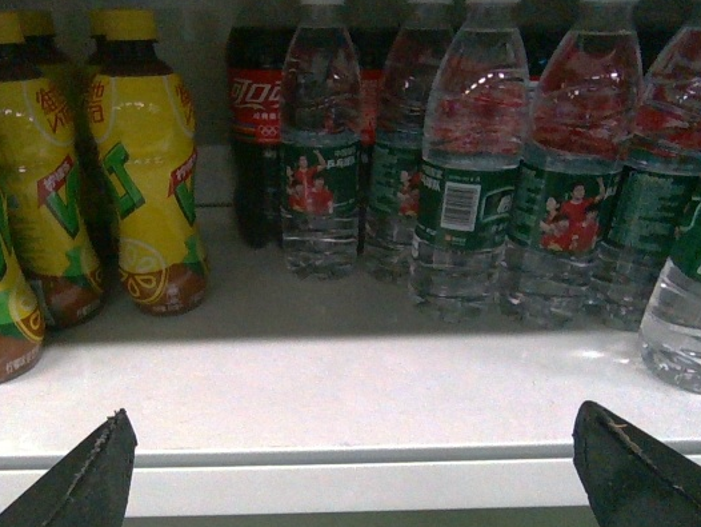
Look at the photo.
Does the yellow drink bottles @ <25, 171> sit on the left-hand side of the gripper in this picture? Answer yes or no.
yes

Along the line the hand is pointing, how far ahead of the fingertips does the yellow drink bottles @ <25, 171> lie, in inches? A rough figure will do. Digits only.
10

